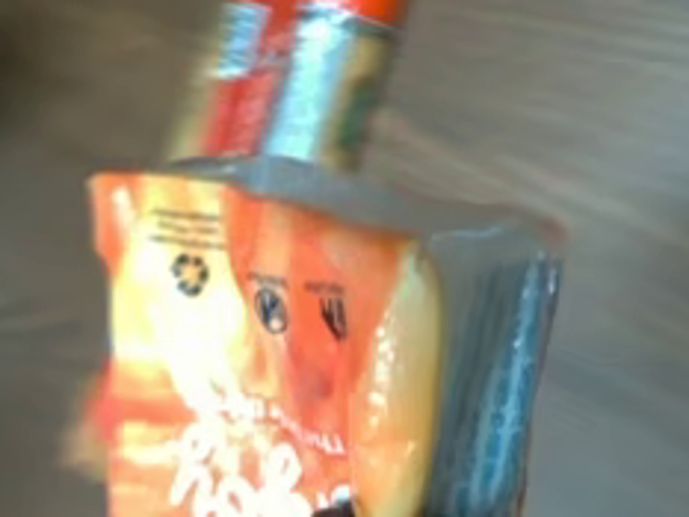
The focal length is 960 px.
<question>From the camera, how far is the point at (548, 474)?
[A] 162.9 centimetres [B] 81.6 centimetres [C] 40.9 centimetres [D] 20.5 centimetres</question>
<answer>[C]</answer>
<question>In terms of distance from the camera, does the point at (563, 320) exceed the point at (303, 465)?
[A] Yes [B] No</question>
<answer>[A]</answer>
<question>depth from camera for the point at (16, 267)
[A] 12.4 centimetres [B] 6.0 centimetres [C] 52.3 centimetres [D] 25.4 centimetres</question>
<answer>[C]</answer>
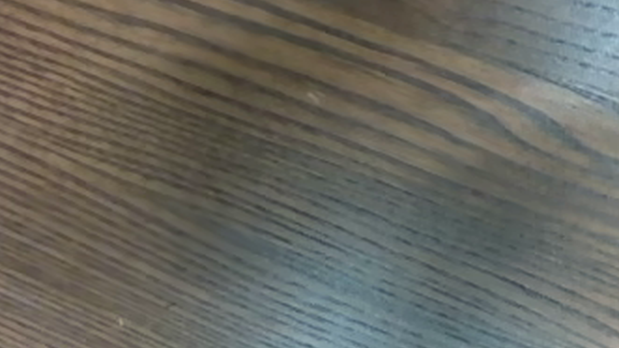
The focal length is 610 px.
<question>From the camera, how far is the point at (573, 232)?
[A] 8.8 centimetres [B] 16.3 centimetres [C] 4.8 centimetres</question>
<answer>[B]</answer>
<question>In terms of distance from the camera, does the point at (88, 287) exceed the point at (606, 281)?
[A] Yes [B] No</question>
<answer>[A]</answer>
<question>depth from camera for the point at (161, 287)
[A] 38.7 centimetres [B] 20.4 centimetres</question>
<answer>[B]</answer>
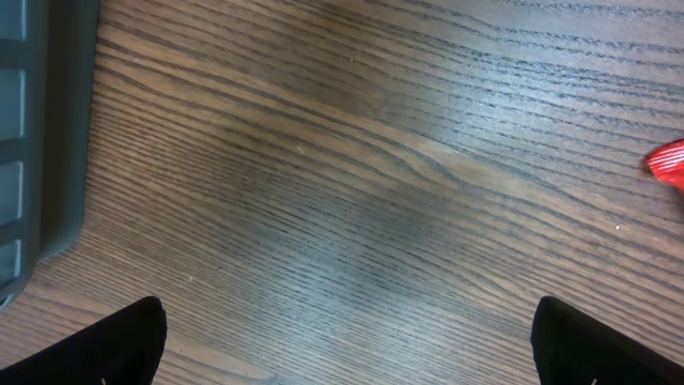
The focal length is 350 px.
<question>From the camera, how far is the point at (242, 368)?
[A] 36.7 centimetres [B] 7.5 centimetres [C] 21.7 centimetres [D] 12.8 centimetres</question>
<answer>[C]</answer>
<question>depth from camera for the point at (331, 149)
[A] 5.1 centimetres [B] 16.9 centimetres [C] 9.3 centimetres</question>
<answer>[B]</answer>
